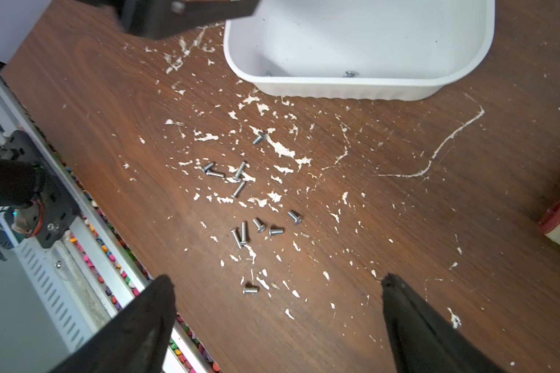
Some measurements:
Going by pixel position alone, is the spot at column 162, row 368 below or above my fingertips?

The spot at column 162, row 368 appears below the fingertips in the picture.

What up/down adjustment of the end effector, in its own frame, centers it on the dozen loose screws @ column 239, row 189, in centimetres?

The up/down offset of the dozen loose screws @ column 239, row 189 from the tool axis, in gripper coordinates, is 8.2 centimetres down.

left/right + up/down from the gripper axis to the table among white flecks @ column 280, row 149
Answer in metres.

Go 0.004 metres to the right and 0.041 metres down.

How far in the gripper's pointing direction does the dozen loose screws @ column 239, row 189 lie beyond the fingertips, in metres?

Around 0.184 metres to go.

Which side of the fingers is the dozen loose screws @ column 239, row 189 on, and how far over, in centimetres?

Should be 4.6 centimetres to the left.

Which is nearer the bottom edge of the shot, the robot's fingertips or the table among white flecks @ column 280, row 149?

The robot's fingertips are nearer the bottom of the shot than the table among white flecks @ column 280, row 149.

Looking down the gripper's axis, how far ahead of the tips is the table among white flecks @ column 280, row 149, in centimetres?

20.2 centimetres or so.

